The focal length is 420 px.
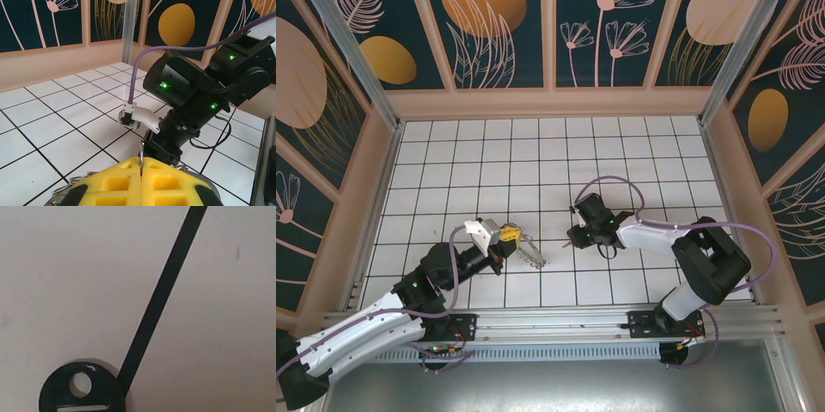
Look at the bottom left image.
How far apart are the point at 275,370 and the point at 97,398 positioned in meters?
0.043

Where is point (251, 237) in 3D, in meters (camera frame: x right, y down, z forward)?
(0.027, -0.017, 0.104)

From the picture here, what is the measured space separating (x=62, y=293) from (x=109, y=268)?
1.4 centimetres

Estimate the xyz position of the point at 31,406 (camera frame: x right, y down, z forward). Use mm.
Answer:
(-28, 25, 107)

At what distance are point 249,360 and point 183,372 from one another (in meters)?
0.016

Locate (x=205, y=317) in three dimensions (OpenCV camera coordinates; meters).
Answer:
(0.016, 0.002, 0.103)

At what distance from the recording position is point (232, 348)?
0.101 metres

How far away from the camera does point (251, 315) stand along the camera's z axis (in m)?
0.102

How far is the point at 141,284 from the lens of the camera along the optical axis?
106 mm

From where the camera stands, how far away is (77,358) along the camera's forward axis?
4.19 inches

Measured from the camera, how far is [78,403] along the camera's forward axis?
0.103m

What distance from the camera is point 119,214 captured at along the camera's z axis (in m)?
0.109

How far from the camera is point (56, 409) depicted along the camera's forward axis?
0.103 meters

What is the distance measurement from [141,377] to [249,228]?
0.044 meters

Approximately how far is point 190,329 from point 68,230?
0.132ft

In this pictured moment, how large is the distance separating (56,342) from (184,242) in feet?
0.134

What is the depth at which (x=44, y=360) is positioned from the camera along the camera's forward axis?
0.353 ft

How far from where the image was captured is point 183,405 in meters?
0.102
